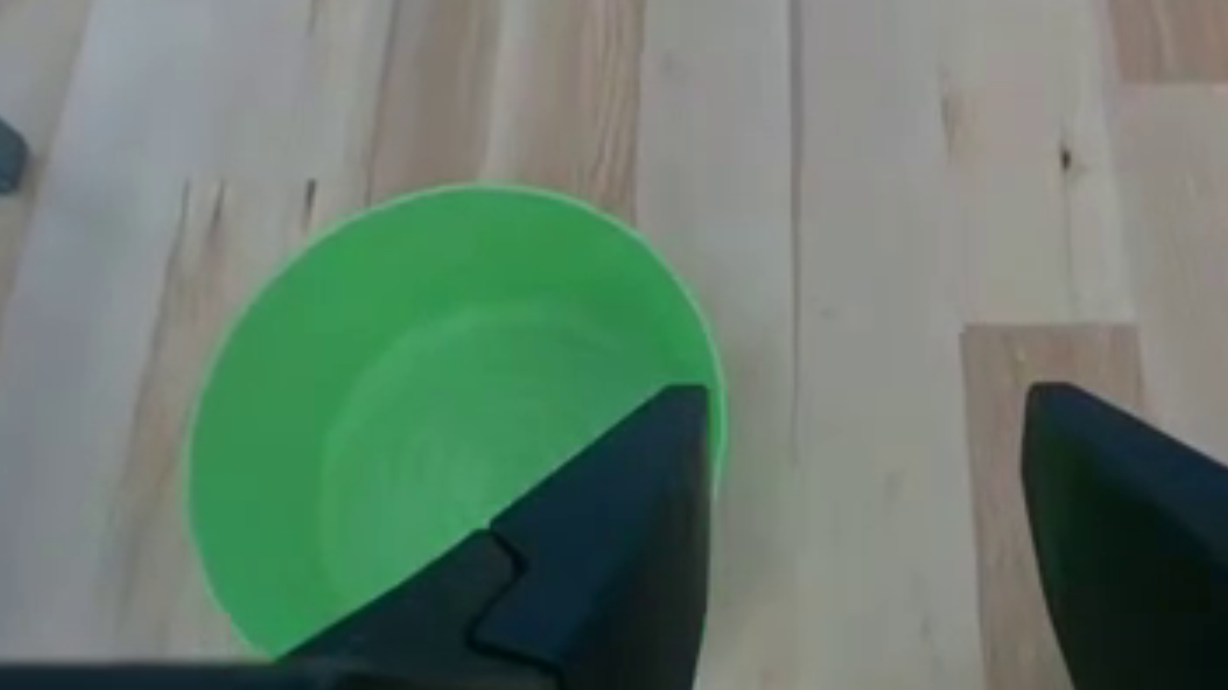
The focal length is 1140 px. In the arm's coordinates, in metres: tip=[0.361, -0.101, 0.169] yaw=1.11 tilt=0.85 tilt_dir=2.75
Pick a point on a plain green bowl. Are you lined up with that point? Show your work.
Plain green bowl: pixel (477, 320)
Going straight down, the gripper lands at: (874, 685)
Offset right in the image ~ -0.101 m
Offset up in the image ~ 0.091 m
Image right, in the arm's axes = (cos(yaw), sin(yaw)) = (cos(1.11), sin(1.11)) = (0.445, 0.896)
Image up, in the arm's axes = (-sin(yaw), cos(yaw)) = (-0.896, 0.445)
Move = offset right * image right + offset up * image up = -0.101 * (0.445, 0.896) + 0.091 * (-0.896, 0.445) = (-0.126, -0.050) m
New position = tip + move = (0.361, -0.101) + (-0.126, -0.050) = (0.235, -0.151) m
Distance to move = sqrt((-0.126)**2 + (-0.050)**2) = 0.136 m
Lined up (within 0.02 m)? 0.136 >= 0.02, so no
